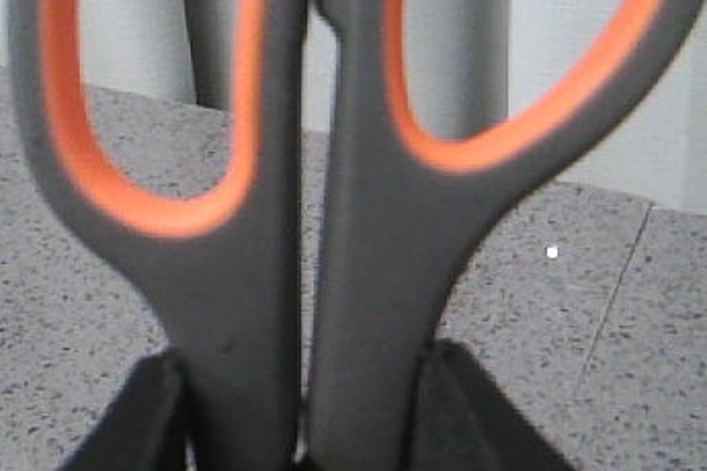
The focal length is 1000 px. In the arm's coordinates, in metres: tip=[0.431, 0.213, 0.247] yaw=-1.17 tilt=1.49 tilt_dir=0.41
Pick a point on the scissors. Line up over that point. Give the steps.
Scissors: at (304, 469)
Going straight down, the gripper lands at: (310, 425)
Gap right in the picture ≈ -0.001 m
Gap up in the picture ≈ -0.012 m
Picture right, in the arm's axes = (cos(yaw), sin(yaw)) = (cos(-1.17), sin(-1.17)) = (0.390, -0.921)
Picture up, in the arm's axes = (-sin(yaw), cos(yaw)) = (0.921, 0.390)
Move = gap right * picture right + gap up * picture up = -0.001 * (0.390, -0.921) + (-0.012) * (0.921, 0.390) = (-0.011, -0.004) m
Target = tip + move = (0.431, 0.213) + (-0.011, -0.004) = (0.420, 0.209) m
Length of the move = sqrt((-0.011)^2 + (-0.004)^2) = 0.012 m
Lined up already (within 0.02 m)? 0.012 < 0.02, so yes
